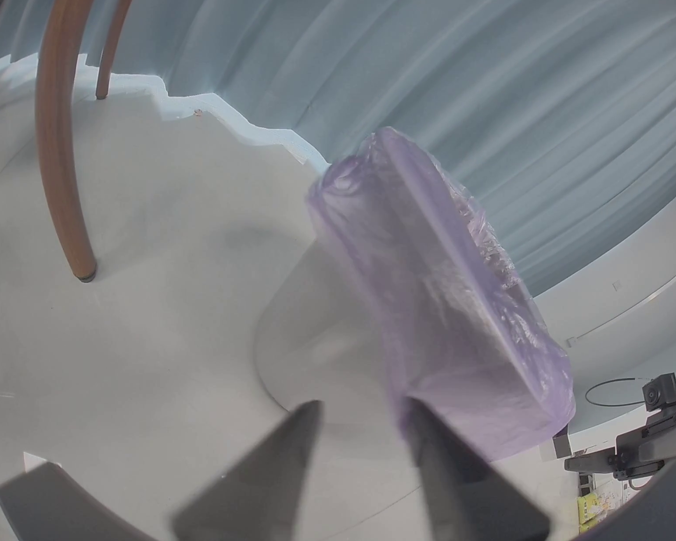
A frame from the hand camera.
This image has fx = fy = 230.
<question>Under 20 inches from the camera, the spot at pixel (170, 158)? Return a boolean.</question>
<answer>True</answer>
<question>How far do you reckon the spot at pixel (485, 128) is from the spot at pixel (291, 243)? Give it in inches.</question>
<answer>Roughly 26.5 inches</answer>
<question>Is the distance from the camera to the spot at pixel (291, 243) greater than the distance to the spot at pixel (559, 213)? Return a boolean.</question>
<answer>False</answer>
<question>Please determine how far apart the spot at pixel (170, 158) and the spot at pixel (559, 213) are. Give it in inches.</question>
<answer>Roughly 61.0 inches</answer>
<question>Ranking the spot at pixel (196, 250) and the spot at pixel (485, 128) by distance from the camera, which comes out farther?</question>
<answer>The spot at pixel (485, 128)</answer>
